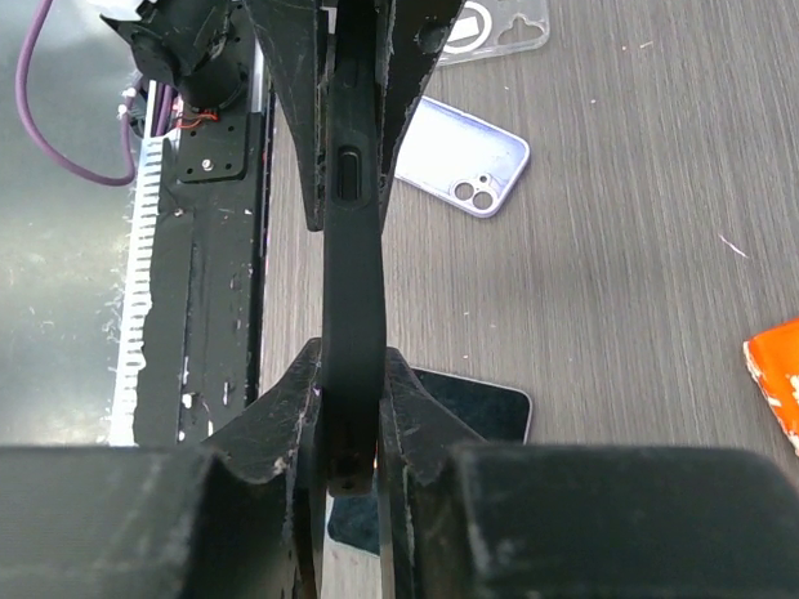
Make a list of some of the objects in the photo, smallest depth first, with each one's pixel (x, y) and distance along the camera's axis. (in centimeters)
- black smartphone: [498, 414]; 41.6 cm
- white smartphone: [449, 153]; 48.2 cm

